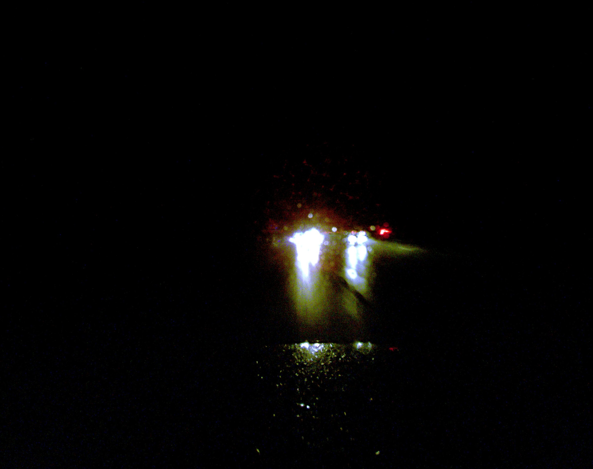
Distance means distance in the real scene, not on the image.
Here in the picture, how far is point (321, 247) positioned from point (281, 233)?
44036 millimetres

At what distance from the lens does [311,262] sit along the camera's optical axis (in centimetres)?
1145

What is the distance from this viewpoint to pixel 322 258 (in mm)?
13291

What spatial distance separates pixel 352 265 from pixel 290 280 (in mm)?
4164

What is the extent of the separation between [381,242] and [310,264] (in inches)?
651

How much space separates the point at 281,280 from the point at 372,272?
3.79 meters

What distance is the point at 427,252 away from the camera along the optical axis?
1521 centimetres

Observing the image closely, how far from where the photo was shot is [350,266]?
399 inches

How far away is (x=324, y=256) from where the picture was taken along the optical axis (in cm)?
1446

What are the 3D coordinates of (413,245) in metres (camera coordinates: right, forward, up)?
(10.25, 18.52, -0.77)

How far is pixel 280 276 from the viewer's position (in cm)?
816

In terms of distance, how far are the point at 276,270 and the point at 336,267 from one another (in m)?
2.81

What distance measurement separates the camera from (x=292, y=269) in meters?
9.61

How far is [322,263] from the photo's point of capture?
11160 mm

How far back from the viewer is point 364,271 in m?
8.60

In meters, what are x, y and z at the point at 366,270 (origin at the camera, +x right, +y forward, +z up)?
(2.92, 8.88, -1.44)

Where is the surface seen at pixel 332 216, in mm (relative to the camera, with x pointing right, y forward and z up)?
(464, 2801, 266)
